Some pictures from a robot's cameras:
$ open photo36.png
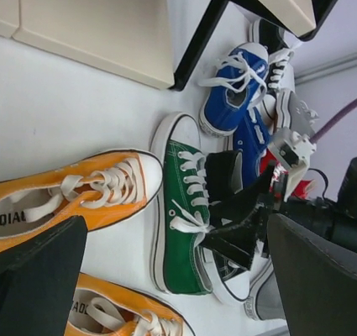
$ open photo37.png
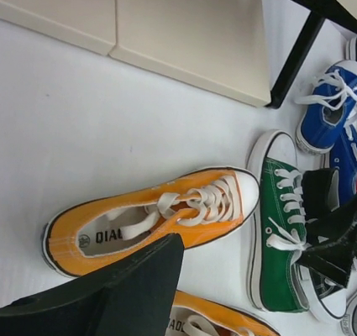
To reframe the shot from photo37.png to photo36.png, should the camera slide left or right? right
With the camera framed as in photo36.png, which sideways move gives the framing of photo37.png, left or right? left
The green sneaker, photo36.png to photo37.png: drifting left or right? right
